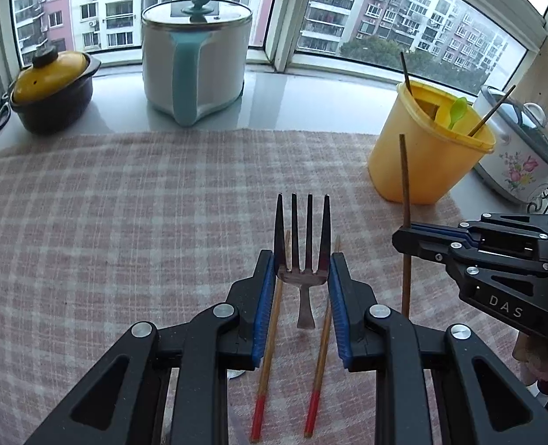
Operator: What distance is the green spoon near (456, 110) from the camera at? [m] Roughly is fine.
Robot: 0.30 m
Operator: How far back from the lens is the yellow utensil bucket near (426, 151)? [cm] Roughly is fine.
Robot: 26 cm
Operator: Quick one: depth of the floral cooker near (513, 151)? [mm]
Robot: 335 mm
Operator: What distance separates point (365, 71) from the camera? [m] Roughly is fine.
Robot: 0.55 m
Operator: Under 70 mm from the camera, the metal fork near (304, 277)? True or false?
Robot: False
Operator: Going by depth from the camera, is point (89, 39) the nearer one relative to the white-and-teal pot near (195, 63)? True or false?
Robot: False
